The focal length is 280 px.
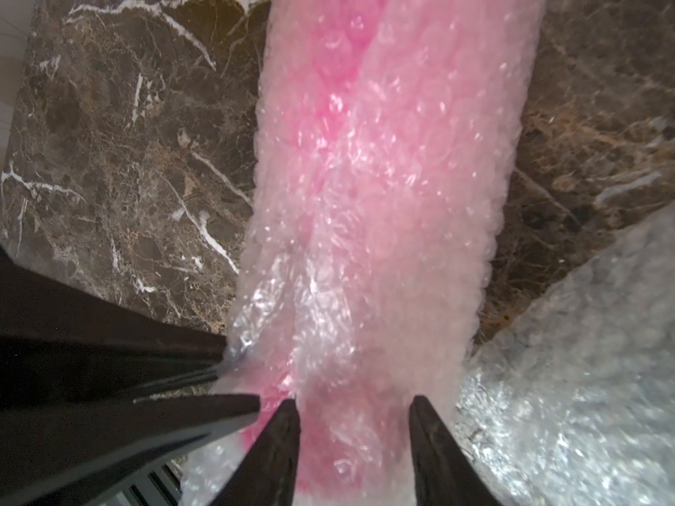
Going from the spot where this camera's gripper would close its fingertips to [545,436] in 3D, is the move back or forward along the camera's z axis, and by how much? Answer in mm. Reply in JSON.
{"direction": "forward", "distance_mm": 29}

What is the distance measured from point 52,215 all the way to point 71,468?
0.370 m

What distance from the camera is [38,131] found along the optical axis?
337mm

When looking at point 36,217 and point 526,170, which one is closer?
point 526,170

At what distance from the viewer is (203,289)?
0.224 m

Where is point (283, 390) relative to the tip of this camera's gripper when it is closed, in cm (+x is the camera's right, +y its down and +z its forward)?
(-2.5, -0.3, 1.0)

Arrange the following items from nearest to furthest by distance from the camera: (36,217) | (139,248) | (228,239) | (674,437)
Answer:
(674,437) → (228,239) → (139,248) → (36,217)

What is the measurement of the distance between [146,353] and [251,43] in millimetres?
197

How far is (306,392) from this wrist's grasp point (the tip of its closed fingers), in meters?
0.019

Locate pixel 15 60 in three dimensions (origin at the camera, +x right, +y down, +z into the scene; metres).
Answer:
(-0.399, -0.223, 0.374)

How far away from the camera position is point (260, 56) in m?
0.197

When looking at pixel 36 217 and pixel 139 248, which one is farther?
pixel 36 217

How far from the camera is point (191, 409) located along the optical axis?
0.087 meters

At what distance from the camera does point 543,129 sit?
126 millimetres

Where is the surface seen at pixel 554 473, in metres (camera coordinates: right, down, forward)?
(0.098, 0.092, 0.122)

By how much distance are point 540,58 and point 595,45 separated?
0.021 metres

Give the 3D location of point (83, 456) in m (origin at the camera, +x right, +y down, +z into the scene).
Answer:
(-0.058, 0.044, 0.069)

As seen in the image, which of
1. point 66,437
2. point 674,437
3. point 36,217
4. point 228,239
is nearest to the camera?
point 66,437

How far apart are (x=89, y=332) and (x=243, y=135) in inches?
6.13

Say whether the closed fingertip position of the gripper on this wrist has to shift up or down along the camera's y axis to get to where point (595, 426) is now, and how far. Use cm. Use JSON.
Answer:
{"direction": "down", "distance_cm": 1.8}

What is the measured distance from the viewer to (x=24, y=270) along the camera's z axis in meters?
0.082

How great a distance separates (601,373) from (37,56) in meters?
0.560

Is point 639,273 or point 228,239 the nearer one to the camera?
point 639,273

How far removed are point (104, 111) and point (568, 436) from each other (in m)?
0.410

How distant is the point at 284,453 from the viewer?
0.077 metres

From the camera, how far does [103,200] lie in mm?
282

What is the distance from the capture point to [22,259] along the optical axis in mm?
359
